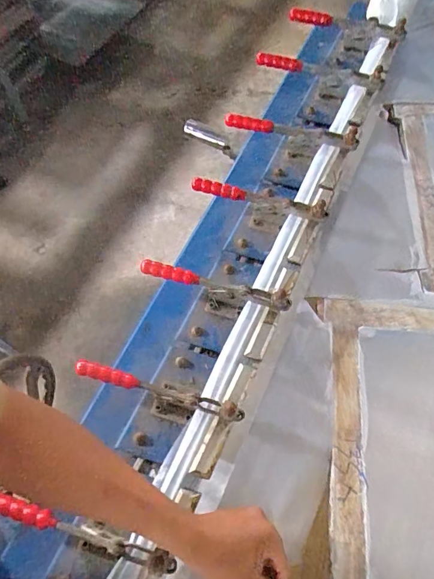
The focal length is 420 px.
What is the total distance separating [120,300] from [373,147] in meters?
0.906

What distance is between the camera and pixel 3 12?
4.718 feet

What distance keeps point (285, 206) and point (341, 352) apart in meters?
0.233

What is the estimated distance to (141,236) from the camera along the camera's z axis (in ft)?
5.225

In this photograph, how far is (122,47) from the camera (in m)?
1.684

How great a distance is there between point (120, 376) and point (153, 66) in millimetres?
1759

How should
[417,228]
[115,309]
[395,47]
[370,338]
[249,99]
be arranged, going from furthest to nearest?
[249,99], [115,309], [395,47], [417,228], [370,338]

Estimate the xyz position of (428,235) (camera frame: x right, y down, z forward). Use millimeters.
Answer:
(340, -87, 669)

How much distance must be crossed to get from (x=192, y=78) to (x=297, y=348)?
5.826ft

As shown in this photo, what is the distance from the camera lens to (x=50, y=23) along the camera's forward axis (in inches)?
59.49

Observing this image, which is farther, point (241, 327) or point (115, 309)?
point (115, 309)

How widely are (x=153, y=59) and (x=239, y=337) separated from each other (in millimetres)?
1688

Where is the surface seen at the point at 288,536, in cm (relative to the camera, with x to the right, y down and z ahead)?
(8.4, 29.1, 49.0)

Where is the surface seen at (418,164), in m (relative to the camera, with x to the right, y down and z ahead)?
(0.362, -0.224, 0.749)

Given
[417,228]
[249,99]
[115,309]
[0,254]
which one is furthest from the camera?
[249,99]

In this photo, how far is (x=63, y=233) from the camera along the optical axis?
4.835 ft

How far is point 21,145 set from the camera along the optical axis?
1.640m

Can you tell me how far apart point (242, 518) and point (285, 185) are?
1.677 ft

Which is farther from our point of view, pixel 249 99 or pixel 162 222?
pixel 249 99

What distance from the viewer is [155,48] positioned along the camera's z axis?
174.6 centimetres

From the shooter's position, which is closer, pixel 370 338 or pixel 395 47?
pixel 370 338

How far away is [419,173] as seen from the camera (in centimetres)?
73.5

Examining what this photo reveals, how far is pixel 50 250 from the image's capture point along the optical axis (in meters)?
1.491
